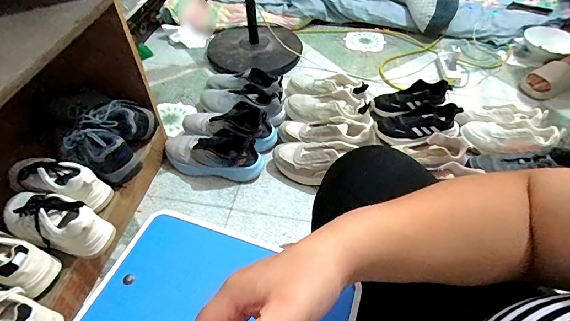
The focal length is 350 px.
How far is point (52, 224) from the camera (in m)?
0.685
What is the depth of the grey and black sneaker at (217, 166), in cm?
100.0
